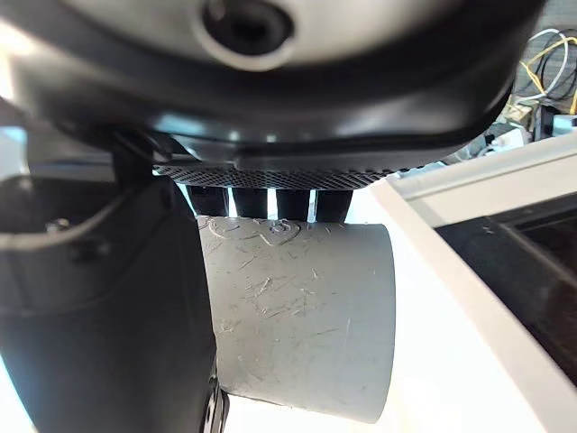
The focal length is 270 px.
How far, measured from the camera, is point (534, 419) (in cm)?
10.3

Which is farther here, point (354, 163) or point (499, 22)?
point (354, 163)

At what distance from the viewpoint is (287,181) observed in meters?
0.082

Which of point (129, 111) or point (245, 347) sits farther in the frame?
point (245, 347)

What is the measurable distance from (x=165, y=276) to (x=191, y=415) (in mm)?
39

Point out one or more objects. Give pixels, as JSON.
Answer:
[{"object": "grey cup", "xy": [302, 319]}]

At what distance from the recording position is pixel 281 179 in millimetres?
79

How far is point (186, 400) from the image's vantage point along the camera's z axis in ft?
0.211

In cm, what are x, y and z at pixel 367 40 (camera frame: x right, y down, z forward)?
(1.2, -2.8, 4.1)

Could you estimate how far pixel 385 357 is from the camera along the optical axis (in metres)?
0.091

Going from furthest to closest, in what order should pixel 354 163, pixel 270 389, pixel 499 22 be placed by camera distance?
pixel 270 389, pixel 354 163, pixel 499 22

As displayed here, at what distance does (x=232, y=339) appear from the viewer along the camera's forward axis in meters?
0.092

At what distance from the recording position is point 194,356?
6.5 centimetres

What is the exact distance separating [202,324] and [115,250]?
3.0 centimetres

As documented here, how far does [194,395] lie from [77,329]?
3.5cm

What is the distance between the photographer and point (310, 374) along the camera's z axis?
9.0cm

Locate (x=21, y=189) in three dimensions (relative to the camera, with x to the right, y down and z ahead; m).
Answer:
(-0.041, -0.006, 0.042)
